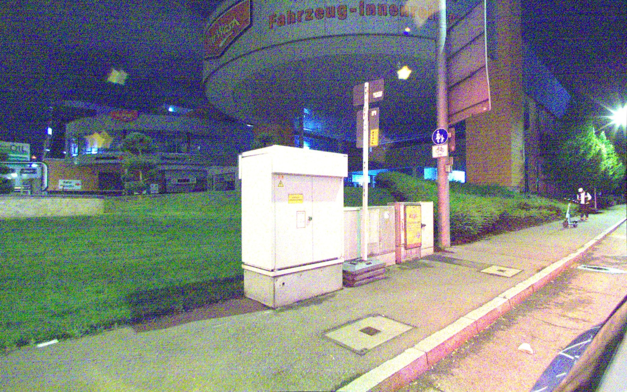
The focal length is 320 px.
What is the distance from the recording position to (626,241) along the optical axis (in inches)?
401

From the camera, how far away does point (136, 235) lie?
19.4 ft

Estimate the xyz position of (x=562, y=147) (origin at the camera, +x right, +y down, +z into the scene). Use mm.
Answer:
(22728, -3829, 29084)

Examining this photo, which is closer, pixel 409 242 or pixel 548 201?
pixel 409 242

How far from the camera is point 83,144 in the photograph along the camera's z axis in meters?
50.3

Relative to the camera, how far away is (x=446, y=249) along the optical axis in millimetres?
7860

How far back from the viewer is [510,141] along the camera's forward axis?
2394 centimetres

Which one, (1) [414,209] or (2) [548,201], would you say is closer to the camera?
(1) [414,209]

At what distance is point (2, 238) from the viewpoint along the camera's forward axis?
4.89 m

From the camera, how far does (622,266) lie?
6.72m

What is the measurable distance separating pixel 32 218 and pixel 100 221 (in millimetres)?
1046

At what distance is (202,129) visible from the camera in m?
50.2

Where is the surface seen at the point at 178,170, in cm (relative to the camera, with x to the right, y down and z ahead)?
(-2672, -435, 6605)

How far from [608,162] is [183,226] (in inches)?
1403

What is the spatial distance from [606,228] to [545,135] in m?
27.9

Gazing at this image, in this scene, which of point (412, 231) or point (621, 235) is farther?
point (621, 235)

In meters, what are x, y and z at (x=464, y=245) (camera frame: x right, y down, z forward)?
(4.00, 1.32, 8.36)

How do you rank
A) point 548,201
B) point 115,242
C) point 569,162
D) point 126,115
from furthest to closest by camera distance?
point 126,115
point 569,162
point 548,201
point 115,242

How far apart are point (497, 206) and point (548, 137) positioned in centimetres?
3222

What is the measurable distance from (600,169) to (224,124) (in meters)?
46.4

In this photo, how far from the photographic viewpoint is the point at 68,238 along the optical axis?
207 inches

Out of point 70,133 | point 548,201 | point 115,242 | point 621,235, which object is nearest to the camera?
point 115,242

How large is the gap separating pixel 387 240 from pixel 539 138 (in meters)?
37.0
